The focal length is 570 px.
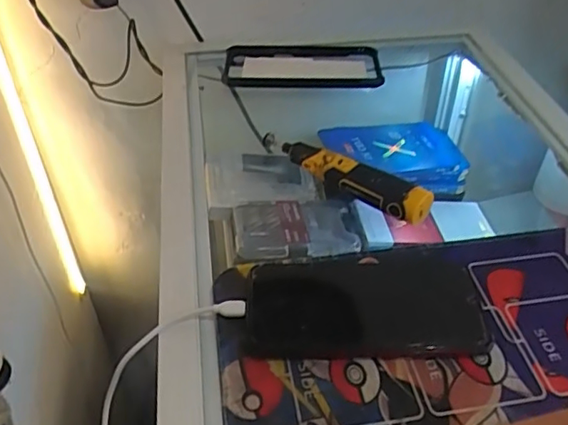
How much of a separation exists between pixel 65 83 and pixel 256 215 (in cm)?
27.1

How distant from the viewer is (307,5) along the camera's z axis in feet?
2.32

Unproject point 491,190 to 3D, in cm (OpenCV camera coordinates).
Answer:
(28.4, -3.0, 78.2)

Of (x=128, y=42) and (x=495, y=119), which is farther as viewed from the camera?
(x=495, y=119)

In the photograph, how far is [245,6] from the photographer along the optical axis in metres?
0.84

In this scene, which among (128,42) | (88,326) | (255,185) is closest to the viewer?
(128,42)

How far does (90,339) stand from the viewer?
0.90 m

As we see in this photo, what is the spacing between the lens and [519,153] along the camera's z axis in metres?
0.76

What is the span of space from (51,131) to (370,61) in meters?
0.41

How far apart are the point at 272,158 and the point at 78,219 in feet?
1.04

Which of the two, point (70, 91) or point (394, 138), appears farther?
point (394, 138)

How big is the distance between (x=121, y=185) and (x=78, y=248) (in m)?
0.16

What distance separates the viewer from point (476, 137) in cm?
79.1

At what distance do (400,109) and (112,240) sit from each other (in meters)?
0.48

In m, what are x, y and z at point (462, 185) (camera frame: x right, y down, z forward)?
(0.238, -0.036, 0.764)

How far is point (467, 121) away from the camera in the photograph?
78.3cm

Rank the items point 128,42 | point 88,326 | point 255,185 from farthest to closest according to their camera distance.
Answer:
point 88,326 → point 255,185 → point 128,42

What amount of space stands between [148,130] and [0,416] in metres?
0.36

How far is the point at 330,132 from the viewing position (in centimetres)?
74.8

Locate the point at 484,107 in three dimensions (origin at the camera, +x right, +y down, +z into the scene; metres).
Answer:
(0.269, -0.141, 0.763)

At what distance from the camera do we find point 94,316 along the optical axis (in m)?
0.93

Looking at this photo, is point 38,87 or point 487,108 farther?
point 487,108

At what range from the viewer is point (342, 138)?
740mm
